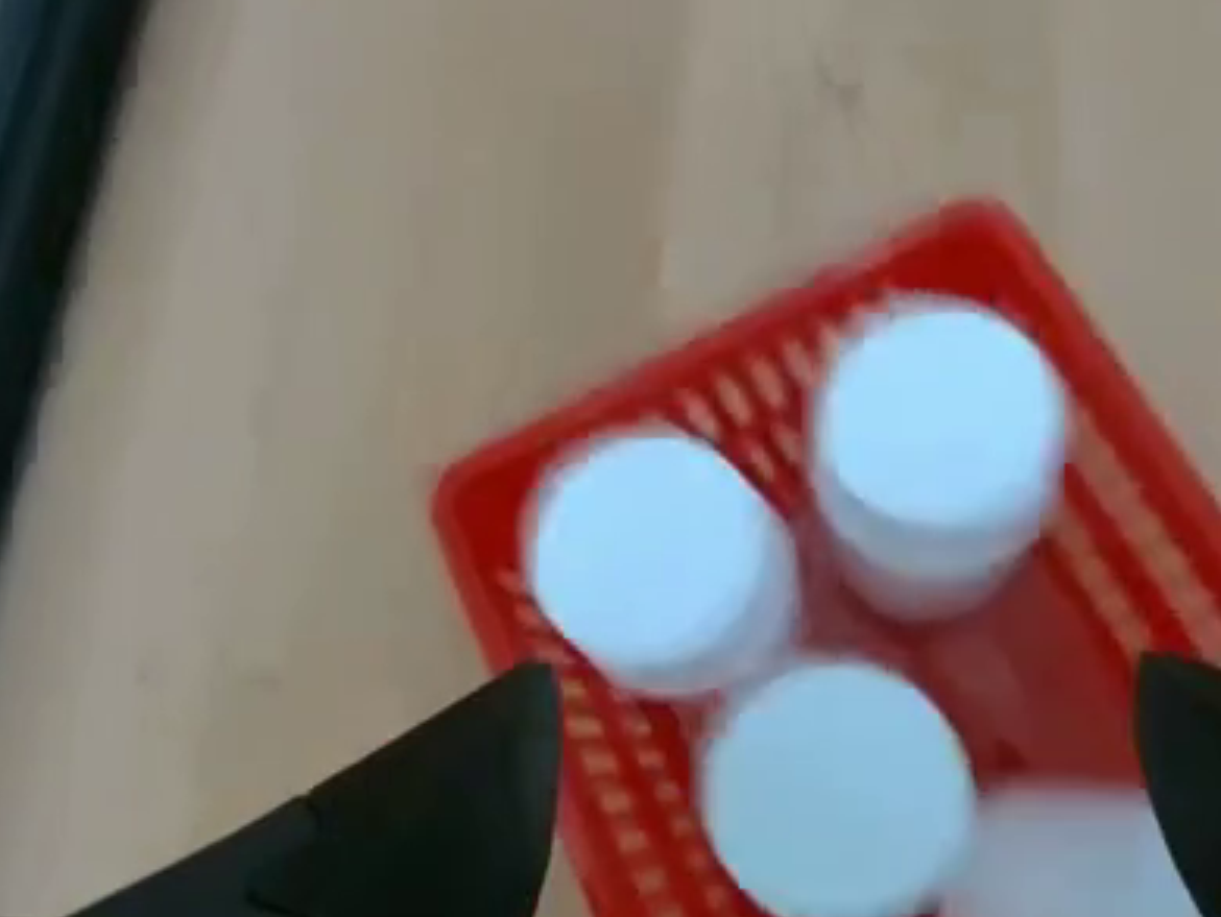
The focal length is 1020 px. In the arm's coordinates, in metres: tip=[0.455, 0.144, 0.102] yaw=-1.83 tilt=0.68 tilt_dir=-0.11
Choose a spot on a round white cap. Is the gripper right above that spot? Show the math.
Round white cap: at (840, 787)
Spot straight below the gripper: (848, 719)
Offset right in the image ~ -0.002 m
Offset up in the image ~ -0.009 m
Image right, in the arm's axes = (cos(yaw), sin(yaw)) = (cos(-1.83), sin(-1.83)) = (-0.256, -0.967)
Image up, in the arm's axes = (-sin(yaw), cos(yaw)) = (0.967, -0.256)
Move = offset right * image right + offset up * image up = -0.002 * (-0.256, -0.967) + (-0.009) * (0.967, -0.256) = (-0.008, 0.004) m
New position = tip + move = (0.455, 0.144) + (-0.008, 0.004) = (0.447, 0.148) m
Distance to move = sqrt((-0.008)**2 + 0.004**2) = 0.009 m
Lined up (within 0.02 m)? 0.009 < 0.02, so yes
